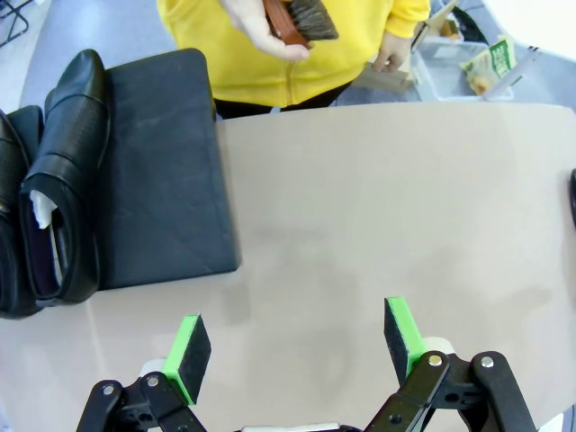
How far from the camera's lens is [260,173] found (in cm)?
42.3

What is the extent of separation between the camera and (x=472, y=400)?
0.081 meters

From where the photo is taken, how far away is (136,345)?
0.375 m

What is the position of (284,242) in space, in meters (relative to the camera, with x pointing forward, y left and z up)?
(0.409, 0.006, -0.027)

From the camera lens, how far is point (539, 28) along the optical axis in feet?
1.622

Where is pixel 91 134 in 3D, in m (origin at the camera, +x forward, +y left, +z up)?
(0.273, 0.194, 0.085)

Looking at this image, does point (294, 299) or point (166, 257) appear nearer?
point (166, 257)

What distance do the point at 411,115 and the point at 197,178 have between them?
1.067ft

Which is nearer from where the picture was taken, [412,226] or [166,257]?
[166,257]

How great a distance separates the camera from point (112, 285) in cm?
33.0

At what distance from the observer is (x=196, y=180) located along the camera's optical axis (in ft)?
1.087

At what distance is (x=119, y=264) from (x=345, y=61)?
1.552ft

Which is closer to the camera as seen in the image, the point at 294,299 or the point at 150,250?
the point at 150,250

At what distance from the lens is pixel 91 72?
281mm

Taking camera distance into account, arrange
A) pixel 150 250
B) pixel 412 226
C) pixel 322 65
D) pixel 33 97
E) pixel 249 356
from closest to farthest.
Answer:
pixel 150 250 → pixel 249 356 → pixel 412 226 → pixel 322 65 → pixel 33 97

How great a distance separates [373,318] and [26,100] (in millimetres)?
2091

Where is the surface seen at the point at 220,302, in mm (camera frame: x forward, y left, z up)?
(392, 86, -102)

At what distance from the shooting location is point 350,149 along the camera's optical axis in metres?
0.435

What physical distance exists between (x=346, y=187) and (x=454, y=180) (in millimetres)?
168

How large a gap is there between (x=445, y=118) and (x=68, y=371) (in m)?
0.685

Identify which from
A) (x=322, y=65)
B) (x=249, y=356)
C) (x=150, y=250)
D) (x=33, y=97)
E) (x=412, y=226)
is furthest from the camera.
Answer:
(x=33, y=97)

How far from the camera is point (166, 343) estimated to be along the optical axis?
37.9 centimetres

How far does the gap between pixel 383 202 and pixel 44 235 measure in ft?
1.343
